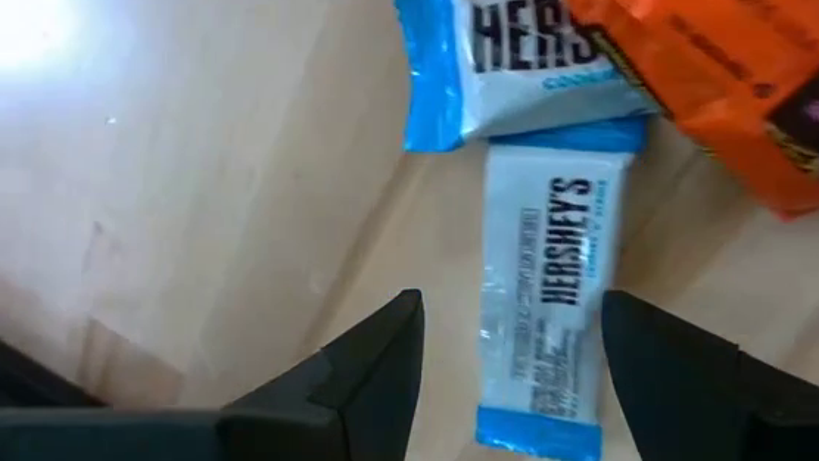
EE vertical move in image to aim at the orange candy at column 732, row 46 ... up
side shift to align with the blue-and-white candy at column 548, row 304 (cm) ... right 0.8
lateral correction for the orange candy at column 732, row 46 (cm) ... right 2.8
